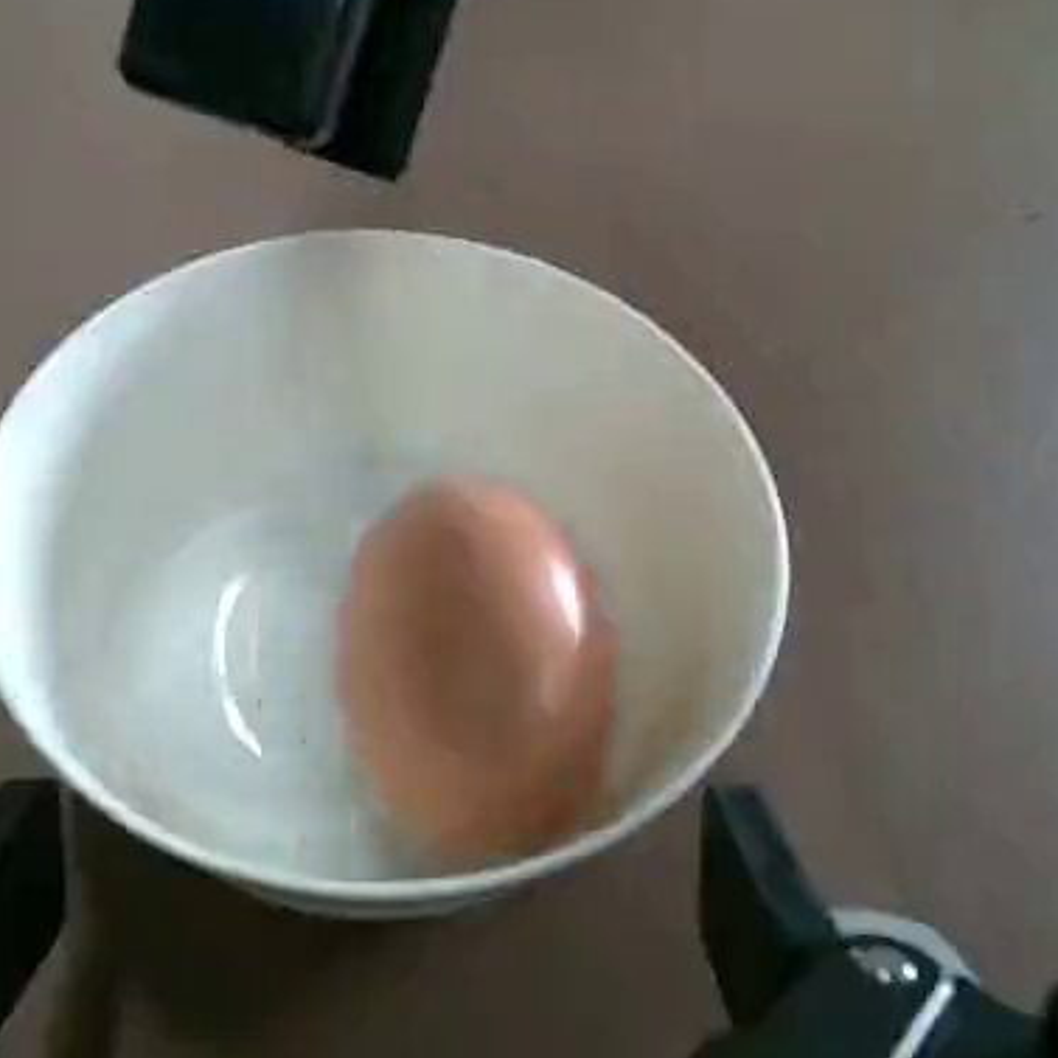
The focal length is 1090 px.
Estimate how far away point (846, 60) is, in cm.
33.9
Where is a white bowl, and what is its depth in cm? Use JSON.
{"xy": [147, 571], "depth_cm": 17.5}
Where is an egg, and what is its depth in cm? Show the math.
Position in the image: (472, 669)
Edges: (338, 674), (615, 674)
Apparent size = 615 - 338 = 277 px
Actual size ≈ 4.4 cm
Distance from the camera = focal length * actual size / apparent size = 1090 * 4.4 / 277 = 17.3 cm
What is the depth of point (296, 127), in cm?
12.6
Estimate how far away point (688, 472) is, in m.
0.17
